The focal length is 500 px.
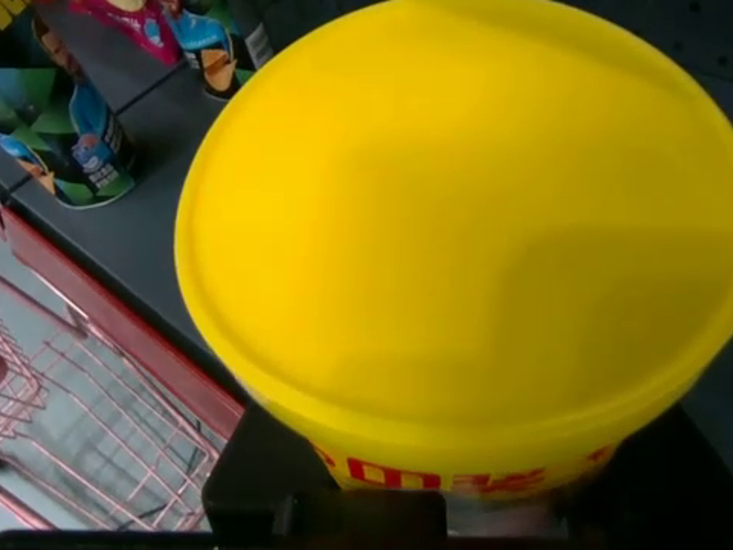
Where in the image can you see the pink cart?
(40,413)

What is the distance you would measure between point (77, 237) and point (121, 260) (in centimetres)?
4.3

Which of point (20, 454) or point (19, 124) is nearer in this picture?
point (19, 124)

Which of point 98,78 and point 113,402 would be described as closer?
point 98,78

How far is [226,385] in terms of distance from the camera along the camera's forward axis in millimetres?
286

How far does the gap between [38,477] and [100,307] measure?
113.9 centimetres

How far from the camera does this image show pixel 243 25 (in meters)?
0.362

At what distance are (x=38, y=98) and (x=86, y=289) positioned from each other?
118 millimetres

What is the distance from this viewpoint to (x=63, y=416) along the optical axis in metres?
1.275

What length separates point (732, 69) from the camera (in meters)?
0.271

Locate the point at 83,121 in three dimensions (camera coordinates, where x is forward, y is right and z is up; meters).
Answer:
(0.325, -0.173, 0.095)

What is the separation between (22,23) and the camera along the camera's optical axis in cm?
28.3

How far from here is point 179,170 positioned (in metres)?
0.374

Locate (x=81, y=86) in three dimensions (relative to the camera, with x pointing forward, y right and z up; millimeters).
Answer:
(322, -173, 115)

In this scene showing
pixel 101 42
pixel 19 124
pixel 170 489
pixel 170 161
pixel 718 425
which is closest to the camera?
pixel 718 425

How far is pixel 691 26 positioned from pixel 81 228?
40.0 centimetres

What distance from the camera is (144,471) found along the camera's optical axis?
46.90 inches

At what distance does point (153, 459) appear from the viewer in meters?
1.194
